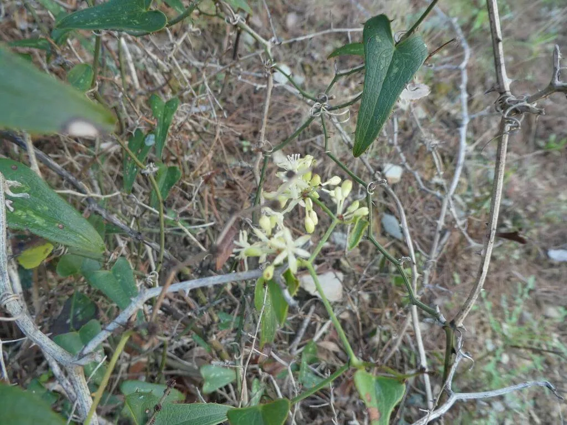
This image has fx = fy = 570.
What distance separates the point at <391, 224> from the camera?
519 millimeters
Who's closer to the camera, the glossy dark green leaf at <383, 77> or the green stem at <159, 204>?
The glossy dark green leaf
From where this photo was taken, how far away is the small rock at <326, 284>?
461 millimeters
